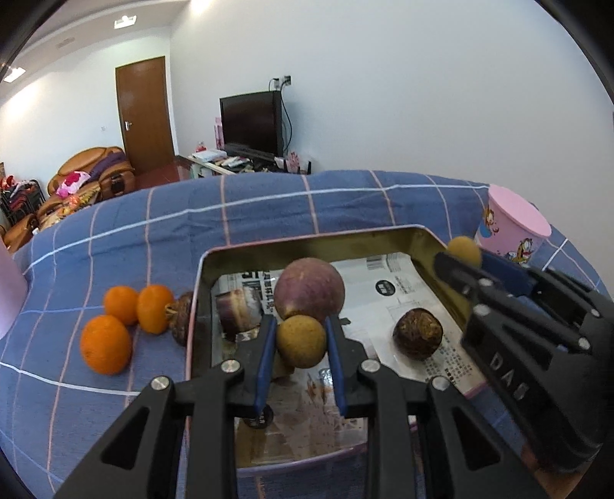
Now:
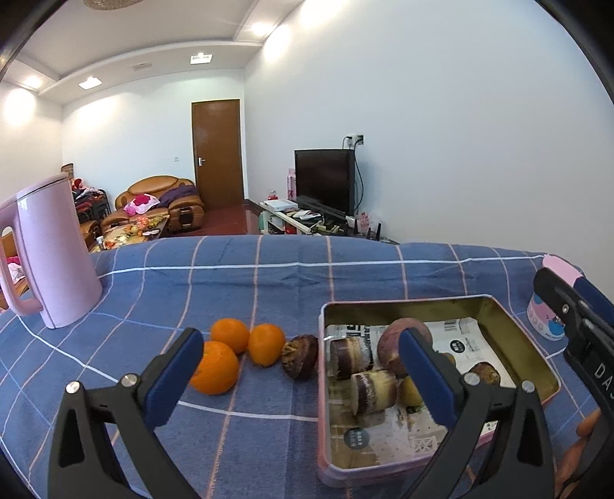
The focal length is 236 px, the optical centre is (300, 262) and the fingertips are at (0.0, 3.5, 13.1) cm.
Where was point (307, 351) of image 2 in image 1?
[187, 312]
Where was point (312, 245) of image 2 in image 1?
[205, 186]
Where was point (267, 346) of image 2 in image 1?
[154, 310]
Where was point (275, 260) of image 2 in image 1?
[166, 211]
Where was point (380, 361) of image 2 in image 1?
[279, 314]
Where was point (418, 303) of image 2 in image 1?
[329, 237]
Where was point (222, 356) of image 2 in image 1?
[106, 331]
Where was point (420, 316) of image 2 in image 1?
[332, 253]
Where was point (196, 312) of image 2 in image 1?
[99, 285]
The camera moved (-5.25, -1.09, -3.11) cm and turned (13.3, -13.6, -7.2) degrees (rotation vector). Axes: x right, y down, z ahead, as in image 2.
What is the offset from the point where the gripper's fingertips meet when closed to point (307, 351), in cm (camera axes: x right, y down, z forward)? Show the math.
In image 1: (187, 312)
Lens distortion: too large to triangulate
Depth: about 17.9 cm
Right of the camera: about 0.6 cm
Down from the camera: about 7.1 cm
Offset = (right, down, depth) - fingertips = (0.6, 7.1, 17.9) - (0.0, 3.5, 13.1) = (0.6, 3.6, 4.8) cm
Would the fingertips close on that exact spot? no
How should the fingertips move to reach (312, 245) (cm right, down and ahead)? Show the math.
In image 1: (205, 186)
Lens distortion: too large to triangulate
Depth: about 29.5 cm
Right of the camera = (x - centre x) * depth / focal length = (312 - 300) * 29.5 / 236 = 1.5 cm
Down from the camera = (y - centre y) * depth / focal length = (245 - 262) * 29.5 / 236 = -2.1 cm
Offset = (right, down, depth) - fingertips = (1.5, -2.1, 29.5) - (0.0, 3.5, 13.1) = (1.5, -5.6, 16.4) cm
Would the fingertips close on that exact spot? no
